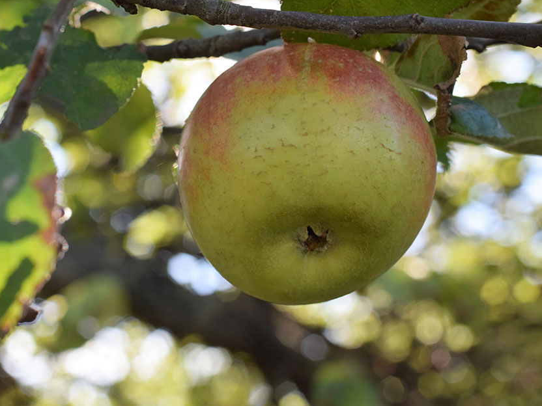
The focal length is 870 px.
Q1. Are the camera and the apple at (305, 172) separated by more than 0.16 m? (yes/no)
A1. yes

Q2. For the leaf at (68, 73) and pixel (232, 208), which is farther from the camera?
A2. the leaf at (68, 73)

